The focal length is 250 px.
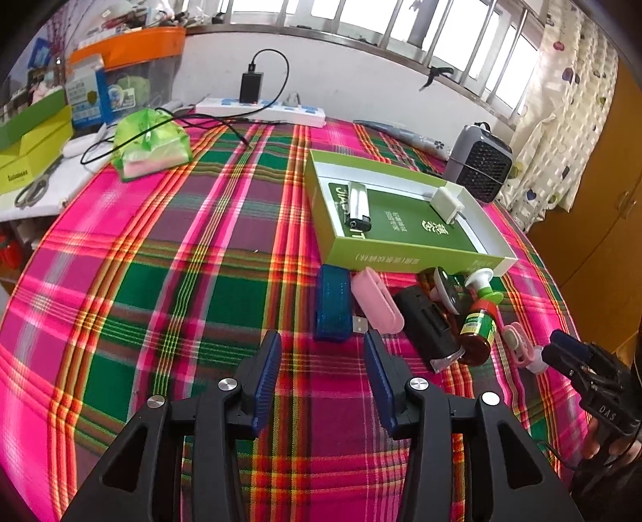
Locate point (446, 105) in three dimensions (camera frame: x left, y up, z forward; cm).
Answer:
(-39.1, 51.4, 55.8)

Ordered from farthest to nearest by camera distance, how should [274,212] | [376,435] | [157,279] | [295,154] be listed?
[295,154] > [274,212] > [157,279] > [376,435]

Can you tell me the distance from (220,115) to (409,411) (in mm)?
502

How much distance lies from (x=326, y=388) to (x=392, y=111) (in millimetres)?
729

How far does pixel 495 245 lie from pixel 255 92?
476 millimetres

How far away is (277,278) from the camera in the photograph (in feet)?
0.57

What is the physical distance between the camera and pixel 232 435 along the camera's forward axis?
0.200 ft

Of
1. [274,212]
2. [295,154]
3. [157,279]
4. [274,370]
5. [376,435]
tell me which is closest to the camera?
[274,370]

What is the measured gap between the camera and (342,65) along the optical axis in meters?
0.48

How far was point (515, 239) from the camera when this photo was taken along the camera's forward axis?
13.74 inches

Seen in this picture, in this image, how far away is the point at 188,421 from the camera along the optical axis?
0.06m

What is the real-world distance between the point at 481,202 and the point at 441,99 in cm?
44.9

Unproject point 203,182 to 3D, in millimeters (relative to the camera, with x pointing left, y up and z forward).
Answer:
(124, 96, 230)

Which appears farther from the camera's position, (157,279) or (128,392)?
(157,279)

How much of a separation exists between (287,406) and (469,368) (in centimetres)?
14.4

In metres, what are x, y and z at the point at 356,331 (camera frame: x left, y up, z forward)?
(-0.024, -0.037, 0.153)

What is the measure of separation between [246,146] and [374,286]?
0.27 metres

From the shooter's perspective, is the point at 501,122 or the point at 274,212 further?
the point at 501,122

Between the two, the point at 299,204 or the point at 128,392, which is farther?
the point at 299,204

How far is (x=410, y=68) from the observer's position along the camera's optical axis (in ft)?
1.57

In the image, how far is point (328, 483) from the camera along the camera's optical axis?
97 millimetres

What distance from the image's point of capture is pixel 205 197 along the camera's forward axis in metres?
0.21

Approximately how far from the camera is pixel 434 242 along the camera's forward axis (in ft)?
0.83
